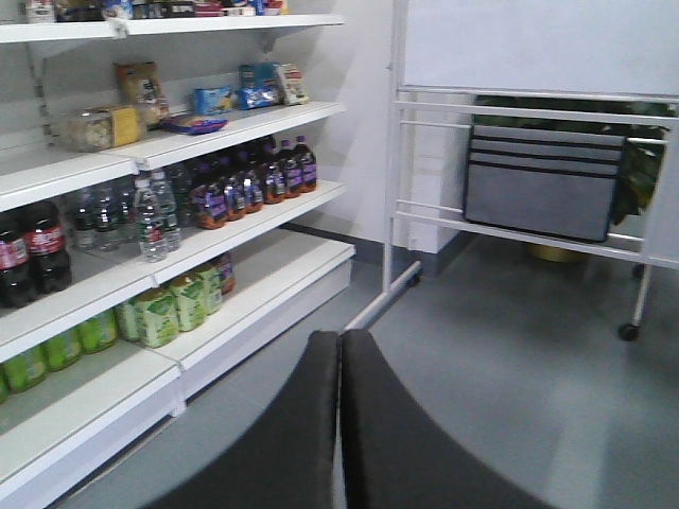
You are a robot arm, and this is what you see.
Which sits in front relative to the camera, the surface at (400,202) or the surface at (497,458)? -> The surface at (497,458).
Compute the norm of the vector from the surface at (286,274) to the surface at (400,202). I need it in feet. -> ~1.7 feet.
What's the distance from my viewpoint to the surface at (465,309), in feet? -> ~6.4 feet.
